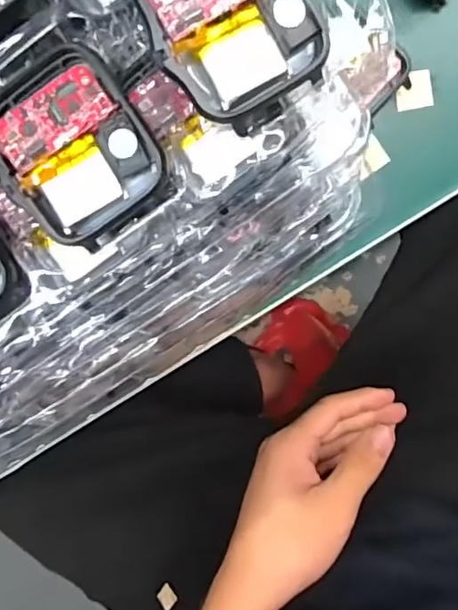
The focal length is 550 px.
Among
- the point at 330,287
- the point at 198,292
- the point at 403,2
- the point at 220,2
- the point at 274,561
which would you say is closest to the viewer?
the point at 220,2

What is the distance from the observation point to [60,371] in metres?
0.18

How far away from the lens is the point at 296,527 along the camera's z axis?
31.5cm

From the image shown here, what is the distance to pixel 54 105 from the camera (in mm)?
141

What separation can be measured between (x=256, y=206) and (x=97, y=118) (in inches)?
2.36

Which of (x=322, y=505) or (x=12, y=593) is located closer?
(x=322, y=505)

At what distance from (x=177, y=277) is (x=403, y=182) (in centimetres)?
11.7

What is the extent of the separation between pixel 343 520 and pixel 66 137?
10.55 inches

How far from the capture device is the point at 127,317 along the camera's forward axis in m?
0.18

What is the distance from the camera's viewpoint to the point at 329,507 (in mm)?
320

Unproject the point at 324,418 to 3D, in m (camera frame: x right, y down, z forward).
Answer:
(0.059, 0.070, 0.340)

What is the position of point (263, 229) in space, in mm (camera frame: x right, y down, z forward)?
(12, -26, 188)

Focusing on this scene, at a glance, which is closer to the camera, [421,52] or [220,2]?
[220,2]

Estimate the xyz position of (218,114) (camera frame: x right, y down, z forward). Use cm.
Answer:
(-0.3, -4.6, 13.4)

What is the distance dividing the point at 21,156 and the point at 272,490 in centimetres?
24.5

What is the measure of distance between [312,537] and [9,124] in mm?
271

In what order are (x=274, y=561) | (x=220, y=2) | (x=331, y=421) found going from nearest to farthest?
(x=220, y=2) < (x=274, y=561) < (x=331, y=421)

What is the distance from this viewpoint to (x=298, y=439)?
0.33 meters

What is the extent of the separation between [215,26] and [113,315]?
0.296 feet

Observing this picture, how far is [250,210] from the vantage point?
18.1cm

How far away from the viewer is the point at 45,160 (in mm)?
142

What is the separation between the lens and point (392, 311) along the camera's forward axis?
473 millimetres

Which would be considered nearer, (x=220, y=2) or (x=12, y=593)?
(x=220, y=2)
